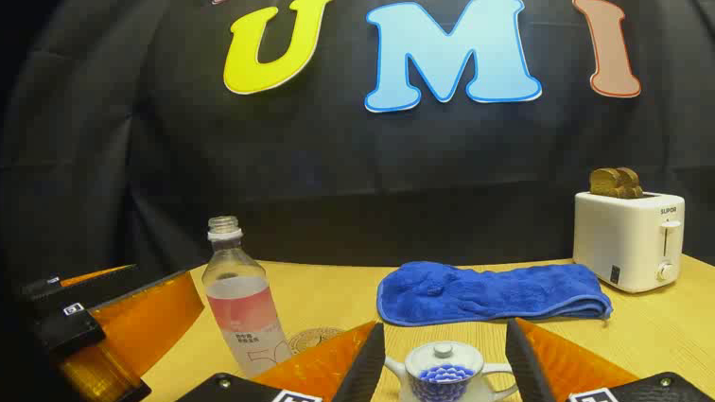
Need depth of the teapot at (447, 382) from the camera.
(1) 15.3cm
(2) 8.6cm
-> (1)
How far does the camera sit from the toaster at (629, 239)?
(1) 15.3cm
(2) 27.9cm
(3) 50.7cm
-> (2)
Find the depth of the blue towel at (493, 291).
(1) 35.8cm
(2) 117.4cm
(3) 64.8cm
(4) 19.8cm
-> (1)
Say how far the toaster at (629, 239) is from the blue towel at (493, 291).
(1) 14.2cm
(2) 20.9cm
-> (2)
How far does the point at (513, 33) lie from the point of view of this shot?
(1) 49.1cm
(2) 132.8cm
(3) 218.3cm
(4) 80.8cm
-> (1)
Depth of the point at (655, 261) from the viewer?
(1) 16.6cm
(2) 24.9cm
-> (2)
Is the camera closer to the point at (446, 394) than to the point at (540, 107)?
(1) No
(2) Yes
-> (2)
Tell me how far into the scene the point at (477, 167) sits, measured from the camera.
(1) 27.1cm
(2) 53.1cm
(3) 104.3cm
-> (2)
